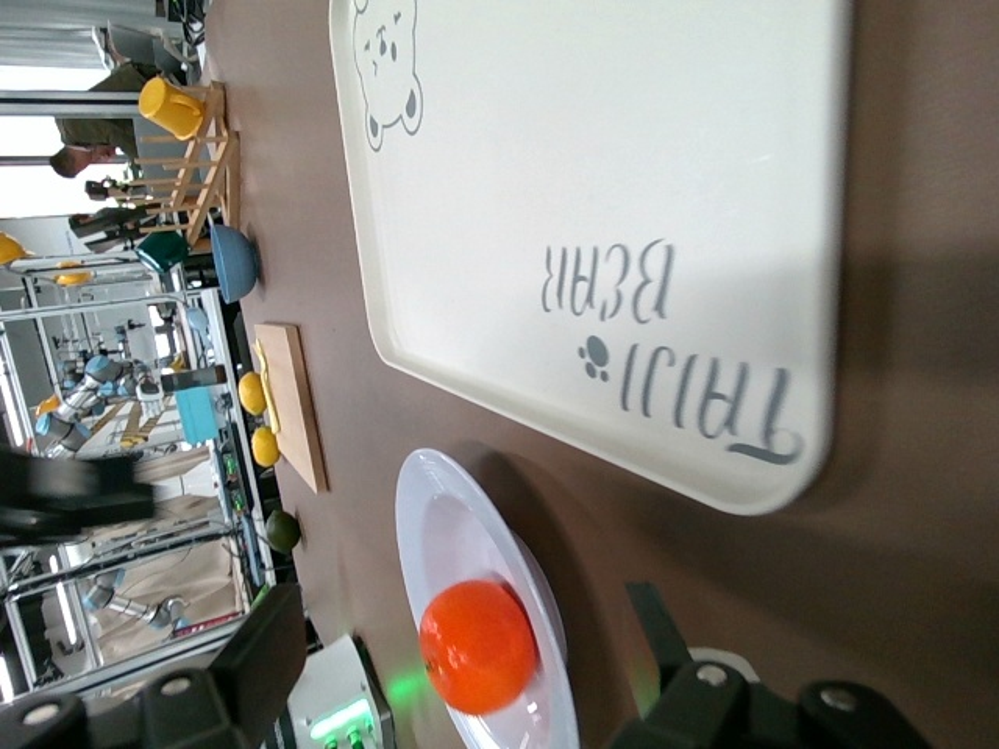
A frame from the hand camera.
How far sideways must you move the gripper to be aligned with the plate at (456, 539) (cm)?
1.8 to the left
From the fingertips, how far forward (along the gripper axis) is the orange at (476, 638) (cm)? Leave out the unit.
15.7
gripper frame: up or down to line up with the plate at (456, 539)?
down
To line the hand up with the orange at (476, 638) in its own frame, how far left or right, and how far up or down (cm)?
0.2 to the left, then 10.3 down
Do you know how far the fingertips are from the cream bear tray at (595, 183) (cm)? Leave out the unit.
15.8
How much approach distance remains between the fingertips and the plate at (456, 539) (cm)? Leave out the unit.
23.5
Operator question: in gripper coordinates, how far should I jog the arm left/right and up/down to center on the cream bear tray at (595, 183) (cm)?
4.7 to the right, then 12.6 up
